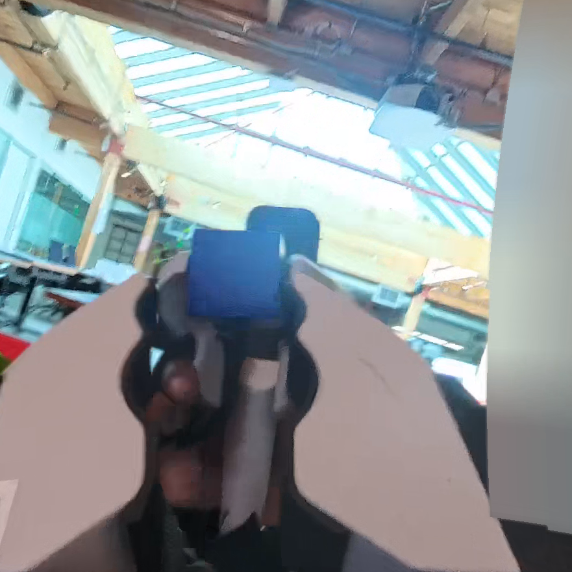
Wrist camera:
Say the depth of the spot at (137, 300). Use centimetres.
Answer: 11 cm.
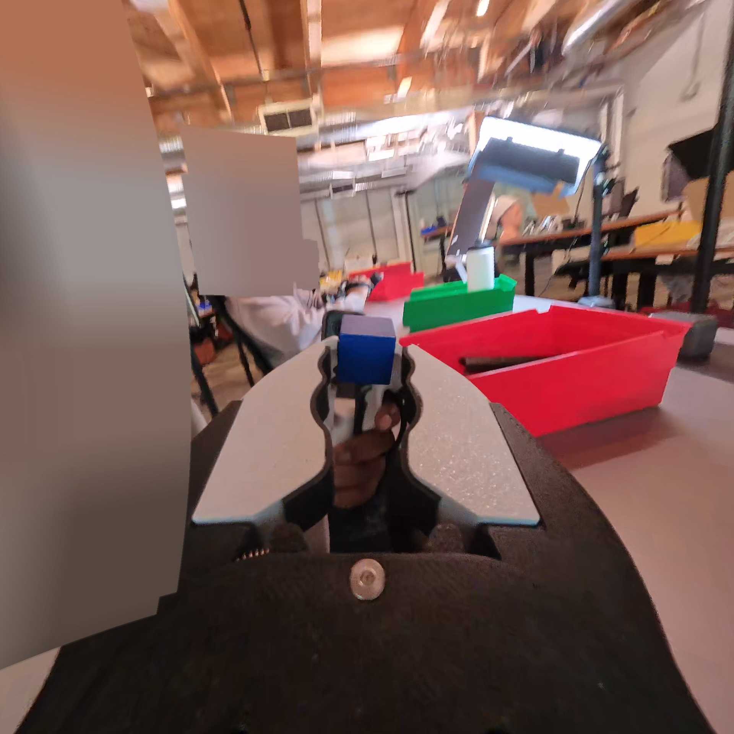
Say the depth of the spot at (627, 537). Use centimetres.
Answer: 24 cm.
